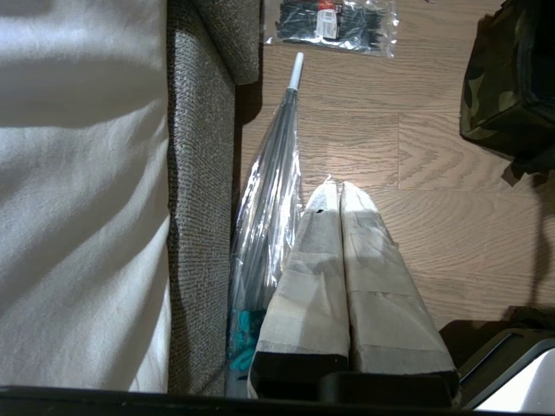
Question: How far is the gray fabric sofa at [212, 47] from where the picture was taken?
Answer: Approximately 386 mm.

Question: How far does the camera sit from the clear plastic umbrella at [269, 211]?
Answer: Approximately 599 mm.

